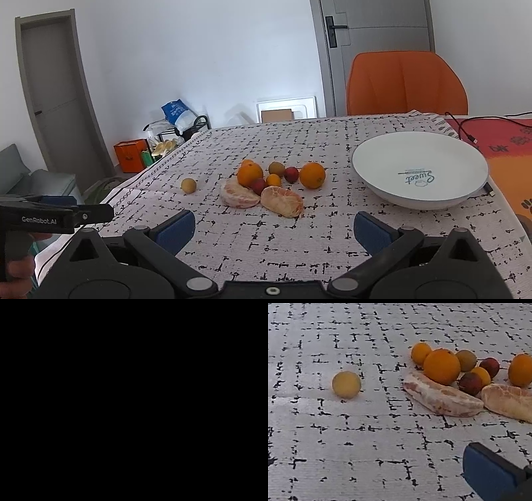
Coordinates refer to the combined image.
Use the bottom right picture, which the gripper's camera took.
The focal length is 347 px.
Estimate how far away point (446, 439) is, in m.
0.295
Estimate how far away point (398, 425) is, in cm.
30.8
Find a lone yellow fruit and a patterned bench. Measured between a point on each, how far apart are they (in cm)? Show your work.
Lone yellow fruit: at (346, 384), depth ≈ 33.3 cm
Patterned bench: at (307, 341), depth ≈ 43.6 cm
Difference in the image plane ≈ 7.0 cm
Depth difference = 43.6 − 33.3 = 10.3 cm
Distance = √(difference in the image plane² + depth difference²) = √(7.0² + 10.3²) = 12.5 cm
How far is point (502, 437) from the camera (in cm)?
29.8
